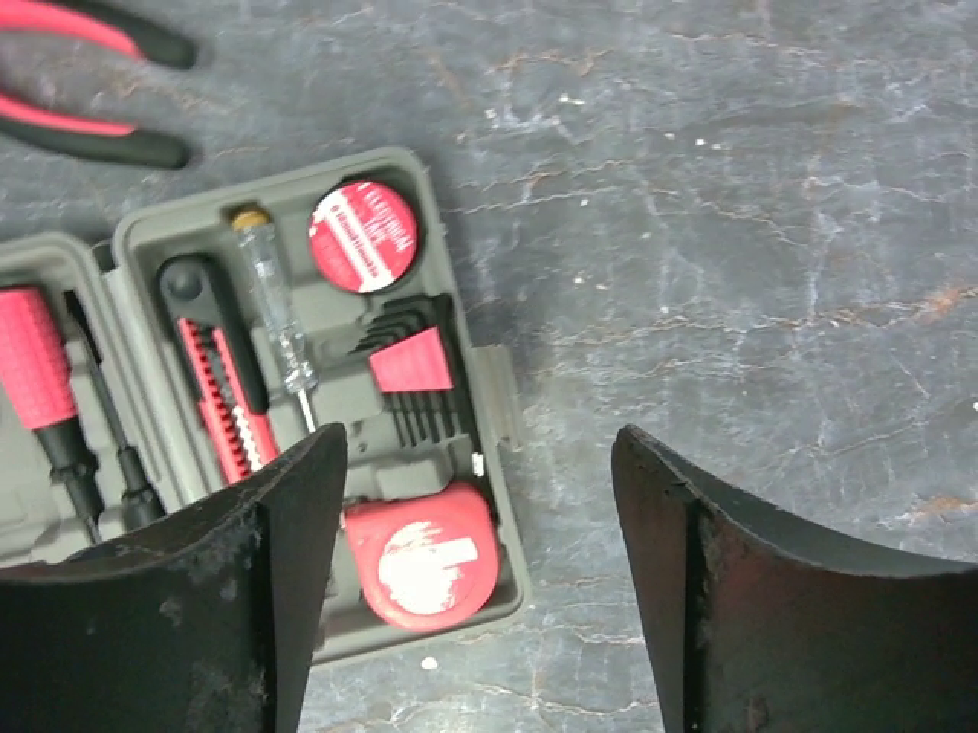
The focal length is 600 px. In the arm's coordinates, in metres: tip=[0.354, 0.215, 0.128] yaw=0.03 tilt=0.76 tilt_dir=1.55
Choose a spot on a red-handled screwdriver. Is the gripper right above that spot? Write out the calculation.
Red-handled screwdriver: pixel (35, 373)
Spot straight below the gripper: (468, 383)
Gap right in the image ≈ -0.168 m
Gap up in the image ≈ 0.008 m
Image right, in the arm's axes = (cos(yaw), sin(yaw)) = (cos(0.03), sin(0.03)) = (1.000, 0.030)
Image up, in the arm's axes = (-sin(yaw), cos(yaw)) = (-0.030, 1.000)
Move = gap right × image right + gap up × image up = -0.168 × (1.000, 0.030) + 0.008 × (-0.030, 1.000) = (-0.168, 0.003) m
Goal = tip + move = (0.354, 0.215) + (-0.168, 0.003) = (0.186, 0.218) m
Distance to move = √((-0.168)² + 0.003²) = 0.168 m
Lined up (within 0.02 m)? 0.168 ≥ 0.02, so no
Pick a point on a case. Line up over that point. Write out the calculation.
Case: pixel (395, 466)
Spot straight below the gripper: (468, 383)
Gap right in the image ≈ -0.030 m
Gap up in the image ≈ -0.034 m
Image right, in the arm's axes = (cos(yaw), sin(yaw)) = (cos(0.03), sin(0.03)) = (1.000, 0.030)
Image up, in the arm's axes = (-sin(yaw), cos(yaw)) = (-0.030, 1.000)
Move = gap right × image right + gap up × image up = -0.030 × (1.000, 0.030) + (-0.034) × (-0.030, 1.000) = (-0.029, -0.035) m
Goal = tip + move = (0.354, 0.215) + (-0.029, -0.035) = (0.325, 0.180) m
Distance to move = √((-0.029)² + (-0.035)²) = 0.045 m
Lined up before moving (within 0.02 m)? 0.045 ≥ 0.02, so no
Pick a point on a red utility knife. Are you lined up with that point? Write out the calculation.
Red utility knife: pixel (194, 286)
Spot straight below the gripper: (468, 383)
Gap right in the image ≈ -0.106 m
Gap up in the image ≈ 0.040 m
Image right, in the arm's axes = (cos(yaw), sin(yaw)) = (cos(0.03), sin(0.03)) = (1.000, 0.030)
Image up, in the arm's axes = (-sin(yaw), cos(yaw)) = (-0.030, 1.000)
Move = gap right × image right + gap up × image up = -0.106 × (1.000, 0.030) + 0.040 × (-0.030, 1.000) = (-0.107, 0.037) m
Goal = tip + move = (0.354, 0.215) + (-0.107, 0.037) = (0.247, 0.252) m
Distance to move = √((-0.107)² + 0.037²) = 0.113 m
Lined up (within 0.02 m)? 0.113 ≥ 0.02, so no
